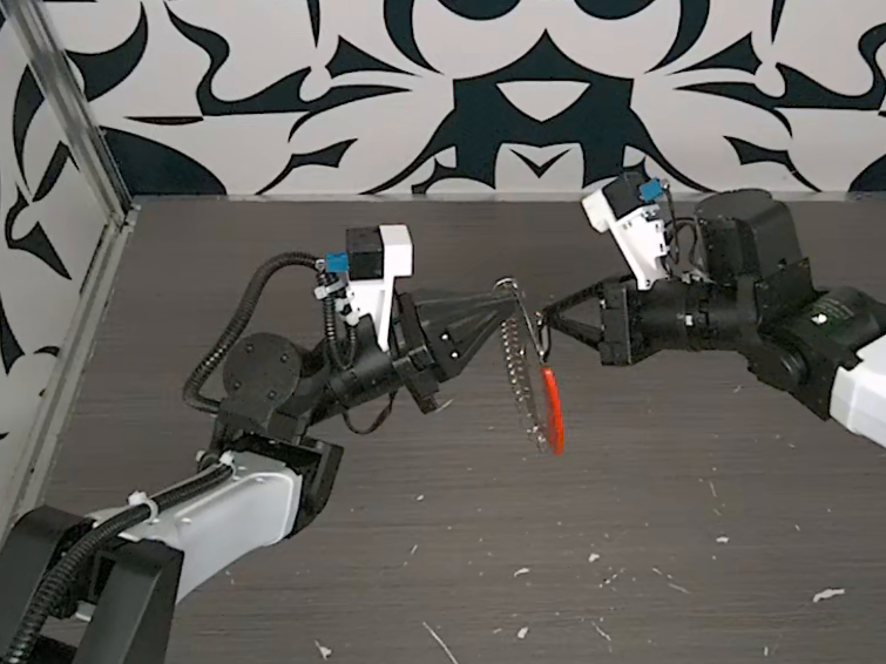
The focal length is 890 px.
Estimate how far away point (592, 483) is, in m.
0.97
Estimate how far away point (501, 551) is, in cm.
91.5
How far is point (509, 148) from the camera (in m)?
1.23
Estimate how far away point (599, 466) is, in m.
0.98
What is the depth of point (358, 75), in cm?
113.5
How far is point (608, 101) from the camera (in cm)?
117.3
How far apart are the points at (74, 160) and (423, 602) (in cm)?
75.4
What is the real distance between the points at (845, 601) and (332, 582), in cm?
51.4
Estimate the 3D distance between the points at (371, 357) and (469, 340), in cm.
8.1
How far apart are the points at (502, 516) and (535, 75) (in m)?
0.55
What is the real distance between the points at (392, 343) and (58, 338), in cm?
68.1
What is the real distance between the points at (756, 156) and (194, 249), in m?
0.80
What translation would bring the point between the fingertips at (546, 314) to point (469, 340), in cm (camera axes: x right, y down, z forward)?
-6.4, 1.9, -6.3
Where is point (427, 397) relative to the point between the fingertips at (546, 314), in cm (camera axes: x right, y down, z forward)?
-9.6, 6.1, -9.1
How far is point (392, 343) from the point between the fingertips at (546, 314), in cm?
16.1
